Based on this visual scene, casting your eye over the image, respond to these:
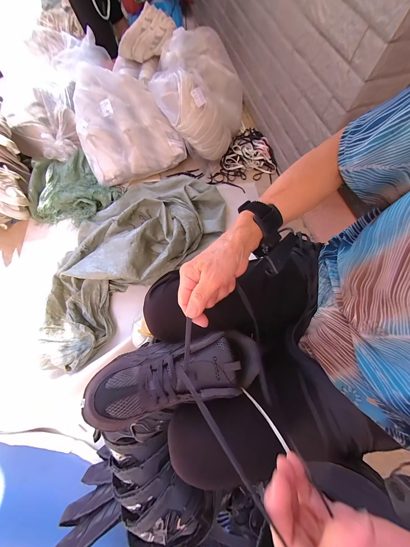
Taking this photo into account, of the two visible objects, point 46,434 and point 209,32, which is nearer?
point 46,434

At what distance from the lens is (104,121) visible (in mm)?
790

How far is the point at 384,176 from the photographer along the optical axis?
0.774ft

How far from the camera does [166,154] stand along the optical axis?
0.89 meters

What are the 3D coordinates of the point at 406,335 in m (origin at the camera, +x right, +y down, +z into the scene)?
(0.219, 0.068, 0.216)

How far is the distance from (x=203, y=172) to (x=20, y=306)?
0.98 metres

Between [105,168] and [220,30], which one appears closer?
[105,168]

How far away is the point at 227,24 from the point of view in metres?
1.01

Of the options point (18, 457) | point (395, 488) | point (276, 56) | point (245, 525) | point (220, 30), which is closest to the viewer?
point (395, 488)

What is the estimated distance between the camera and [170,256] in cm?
72.3

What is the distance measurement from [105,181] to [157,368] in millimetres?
873

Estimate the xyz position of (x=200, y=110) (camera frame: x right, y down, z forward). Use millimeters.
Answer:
(-18, -606, 736)

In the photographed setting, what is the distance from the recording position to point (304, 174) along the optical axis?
258 millimetres

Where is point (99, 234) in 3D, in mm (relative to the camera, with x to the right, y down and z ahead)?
(-409, -150, 772)

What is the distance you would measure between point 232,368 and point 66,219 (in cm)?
98.0

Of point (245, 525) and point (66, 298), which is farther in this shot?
point (66, 298)

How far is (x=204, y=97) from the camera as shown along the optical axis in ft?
2.48

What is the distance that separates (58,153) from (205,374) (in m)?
1.20

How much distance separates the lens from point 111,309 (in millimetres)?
750

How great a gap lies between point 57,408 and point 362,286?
0.92 metres

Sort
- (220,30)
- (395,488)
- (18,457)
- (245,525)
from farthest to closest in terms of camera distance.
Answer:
(220,30) > (18,457) > (245,525) > (395,488)

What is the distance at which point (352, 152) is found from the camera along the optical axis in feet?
0.80

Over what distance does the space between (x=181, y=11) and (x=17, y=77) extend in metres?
1.05
